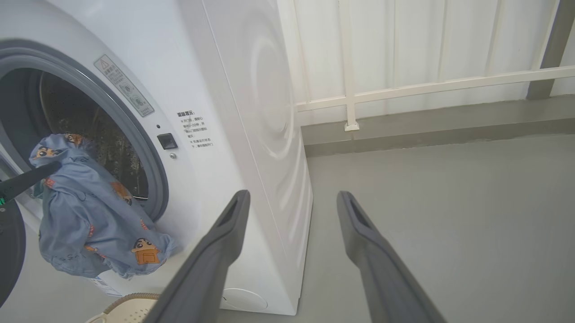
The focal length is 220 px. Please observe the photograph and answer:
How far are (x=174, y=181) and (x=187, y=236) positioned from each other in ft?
0.383

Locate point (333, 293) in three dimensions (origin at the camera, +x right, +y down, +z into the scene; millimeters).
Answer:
(114, 280, 550)

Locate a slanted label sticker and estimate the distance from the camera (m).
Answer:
[123,85], 0.271 m

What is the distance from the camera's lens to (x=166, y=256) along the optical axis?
413 millimetres

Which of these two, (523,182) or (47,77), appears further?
(523,182)

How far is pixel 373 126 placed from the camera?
1.116 metres

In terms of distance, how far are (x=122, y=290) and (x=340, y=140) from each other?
0.981 metres

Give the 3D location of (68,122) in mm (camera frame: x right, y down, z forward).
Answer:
(-477, -129, 466)

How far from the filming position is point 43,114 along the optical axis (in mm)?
425

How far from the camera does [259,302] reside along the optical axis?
48.8 centimetres

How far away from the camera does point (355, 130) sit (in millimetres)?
1115

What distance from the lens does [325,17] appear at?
0.922 m

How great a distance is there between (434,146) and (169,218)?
105.0cm

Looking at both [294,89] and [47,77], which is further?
[294,89]

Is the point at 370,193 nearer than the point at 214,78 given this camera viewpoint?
No

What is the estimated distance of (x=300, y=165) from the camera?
0.671m

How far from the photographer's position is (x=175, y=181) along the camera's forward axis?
344 mm

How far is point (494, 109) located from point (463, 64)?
0.841 ft
